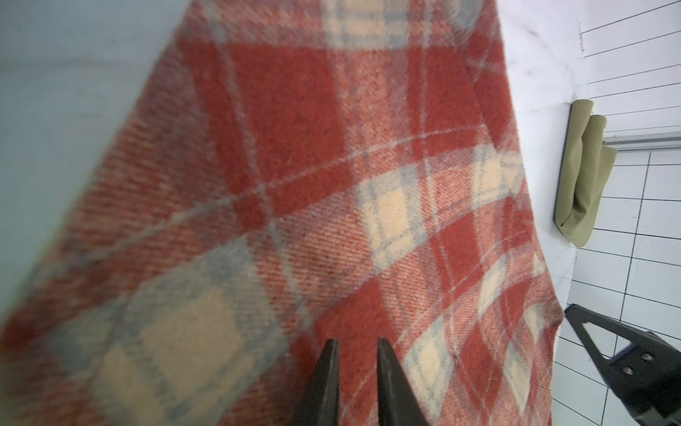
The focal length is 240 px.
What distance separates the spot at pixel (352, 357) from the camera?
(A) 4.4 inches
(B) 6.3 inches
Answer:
(A)
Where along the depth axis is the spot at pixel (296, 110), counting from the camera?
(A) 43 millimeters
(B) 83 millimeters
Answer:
(B)
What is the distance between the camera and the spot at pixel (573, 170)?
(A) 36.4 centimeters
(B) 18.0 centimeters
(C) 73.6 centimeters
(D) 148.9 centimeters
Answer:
(A)
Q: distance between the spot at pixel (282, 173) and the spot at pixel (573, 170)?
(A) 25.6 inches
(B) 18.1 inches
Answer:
(B)
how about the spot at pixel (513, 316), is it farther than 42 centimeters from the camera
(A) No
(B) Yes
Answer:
(A)
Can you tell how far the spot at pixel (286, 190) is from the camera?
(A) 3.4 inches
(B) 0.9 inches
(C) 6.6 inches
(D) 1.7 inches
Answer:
(A)
